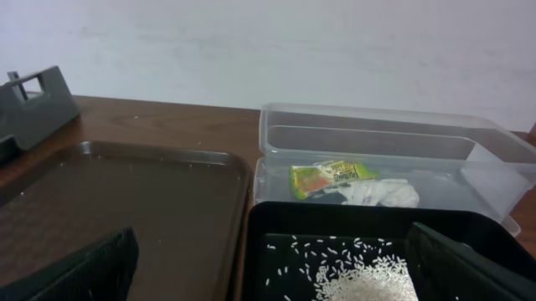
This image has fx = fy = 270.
For the black tray at (313,221), what's the left/right correction for the gripper? Use centimetres. -> Right: 5.4 centimeters
How far laterally do the gripper fingers have to travel to be aligned with the dark brown serving tray at (105,187)? Use centimetres. -> Left: 21.7 centimeters
What's the along-axis gap between the gripper tips and the dark brown serving tray at (105,187)? Use centimetres. -> 23.5 centimeters
